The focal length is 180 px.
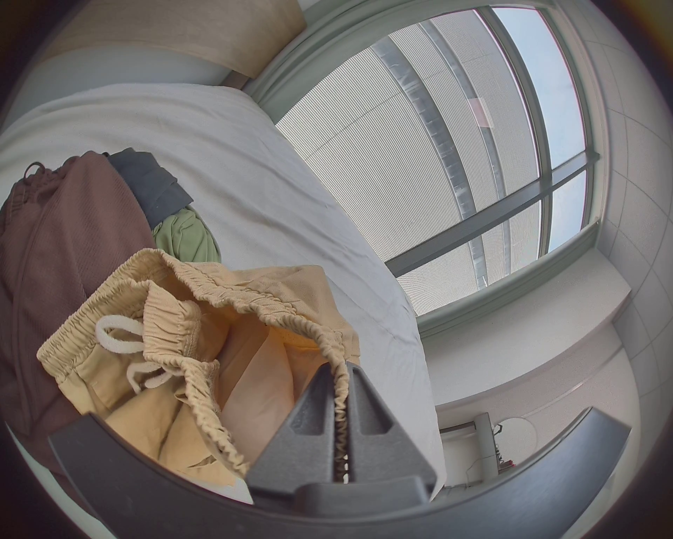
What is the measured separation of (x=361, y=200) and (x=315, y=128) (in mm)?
543

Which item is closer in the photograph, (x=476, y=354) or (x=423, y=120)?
(x=423, y=120)

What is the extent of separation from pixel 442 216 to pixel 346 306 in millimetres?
1169

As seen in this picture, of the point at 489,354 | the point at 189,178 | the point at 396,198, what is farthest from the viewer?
the point at 489,354

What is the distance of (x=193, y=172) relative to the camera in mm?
264

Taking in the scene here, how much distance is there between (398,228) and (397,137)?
0.64m

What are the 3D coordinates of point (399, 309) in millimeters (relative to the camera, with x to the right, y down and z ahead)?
(389, 248, 1080)

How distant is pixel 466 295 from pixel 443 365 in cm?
77.9

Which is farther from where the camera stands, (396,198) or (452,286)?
(452,286)

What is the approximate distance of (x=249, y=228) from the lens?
34.7 centimetres

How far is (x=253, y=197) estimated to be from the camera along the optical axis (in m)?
0.40

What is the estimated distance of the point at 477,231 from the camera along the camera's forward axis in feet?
3.77

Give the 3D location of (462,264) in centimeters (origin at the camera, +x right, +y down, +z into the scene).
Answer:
(109.8, -4.7, 138.3)

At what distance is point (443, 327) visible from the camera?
1.73 m

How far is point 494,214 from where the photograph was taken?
1.09m

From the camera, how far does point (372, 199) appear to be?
1.18 meters

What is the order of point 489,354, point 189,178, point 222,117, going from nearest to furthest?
point 189,178 → point 222,117 → point 489,354

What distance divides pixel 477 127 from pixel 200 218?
150.8 cm

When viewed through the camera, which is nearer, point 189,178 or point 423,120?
point 189,178

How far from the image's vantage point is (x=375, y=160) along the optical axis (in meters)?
1.00

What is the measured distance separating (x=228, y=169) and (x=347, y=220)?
737 mm

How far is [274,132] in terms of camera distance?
28.37 inches

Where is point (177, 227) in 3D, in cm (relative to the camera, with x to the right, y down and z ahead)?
(-20.3, -5.3, 18.2)
